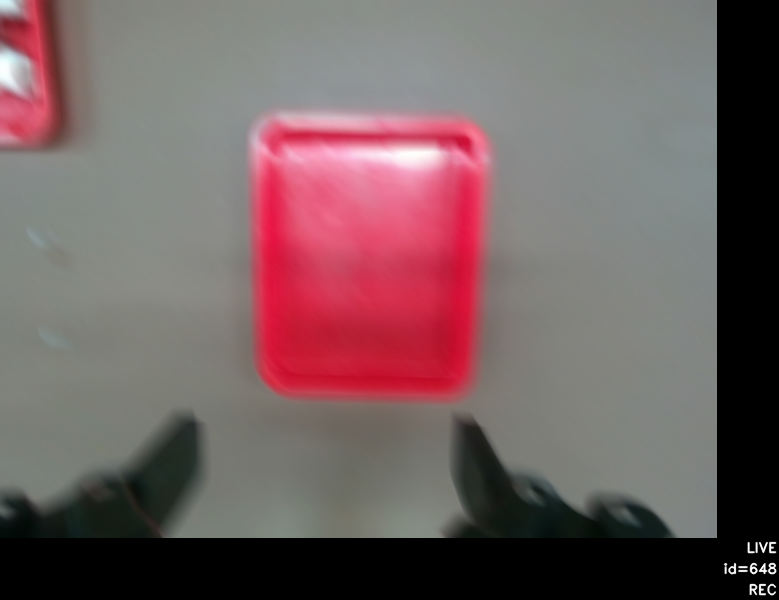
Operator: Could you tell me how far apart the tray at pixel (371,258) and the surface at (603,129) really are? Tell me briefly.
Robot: Just about 12.3 inches.
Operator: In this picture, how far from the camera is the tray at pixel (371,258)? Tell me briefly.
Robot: 21.1 inches.
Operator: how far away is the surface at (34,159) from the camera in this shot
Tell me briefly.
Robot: Roughly 20.4 inches.
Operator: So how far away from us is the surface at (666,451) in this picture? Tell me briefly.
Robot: Roughly 23.0 inches.
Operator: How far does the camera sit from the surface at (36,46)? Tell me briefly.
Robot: 18.4 inches.
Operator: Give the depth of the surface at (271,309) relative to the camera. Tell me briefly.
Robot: The surface at (271,309) sits about 20.8 inches away.
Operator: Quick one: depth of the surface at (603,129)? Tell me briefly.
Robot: 19.9 inches or so.
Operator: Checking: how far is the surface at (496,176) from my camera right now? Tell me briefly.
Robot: Depth: 20.3 inches.
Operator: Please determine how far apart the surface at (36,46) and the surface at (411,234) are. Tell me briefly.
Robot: roughly 18.2 inches
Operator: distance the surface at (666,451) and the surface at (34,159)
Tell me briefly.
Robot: Close to 35.3 inches.
